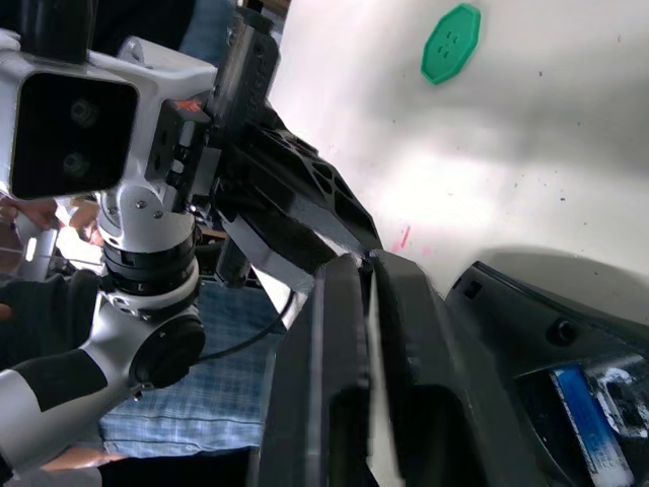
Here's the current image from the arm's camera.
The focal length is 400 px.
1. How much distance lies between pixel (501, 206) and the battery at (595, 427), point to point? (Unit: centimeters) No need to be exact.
Roughly 10 centimetres.
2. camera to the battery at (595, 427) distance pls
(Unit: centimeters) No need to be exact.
Roughly 12 centimetres.
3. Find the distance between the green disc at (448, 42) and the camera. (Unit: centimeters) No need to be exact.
Roughly 24 centimetres.
